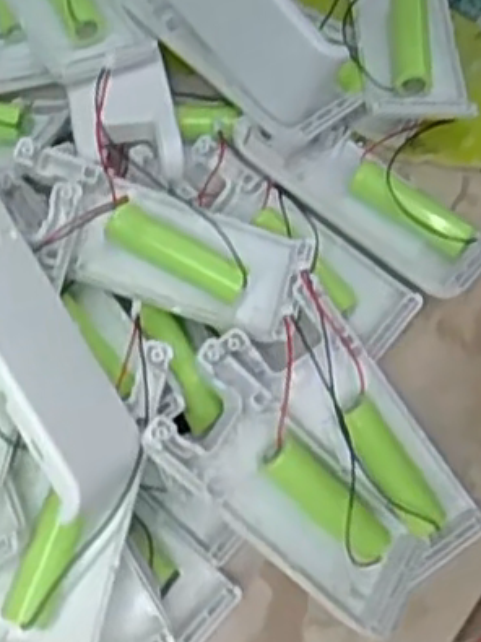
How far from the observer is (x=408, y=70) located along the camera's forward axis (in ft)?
1.289

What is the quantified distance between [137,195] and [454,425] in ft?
0.455

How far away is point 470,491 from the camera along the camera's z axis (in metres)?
0.346

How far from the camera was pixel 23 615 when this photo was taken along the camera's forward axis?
27.8 centimetres

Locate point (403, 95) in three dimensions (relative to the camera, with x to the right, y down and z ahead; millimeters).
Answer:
(61, -85, 370)

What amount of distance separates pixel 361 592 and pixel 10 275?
15.2 cm

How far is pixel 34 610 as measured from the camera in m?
0.278

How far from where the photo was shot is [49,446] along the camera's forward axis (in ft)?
0.858

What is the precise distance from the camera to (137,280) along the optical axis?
32.7 cm

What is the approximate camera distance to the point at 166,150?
361 millimetres

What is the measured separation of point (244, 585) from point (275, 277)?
0.348 feet

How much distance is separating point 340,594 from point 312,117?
0.563 ft

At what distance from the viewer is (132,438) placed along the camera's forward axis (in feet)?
0.952

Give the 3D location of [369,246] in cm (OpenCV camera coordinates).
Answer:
(4.8, -2.8, 36.9)

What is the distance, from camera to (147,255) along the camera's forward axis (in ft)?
1.078

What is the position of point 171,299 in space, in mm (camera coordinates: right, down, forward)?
(-23, -7, 328)
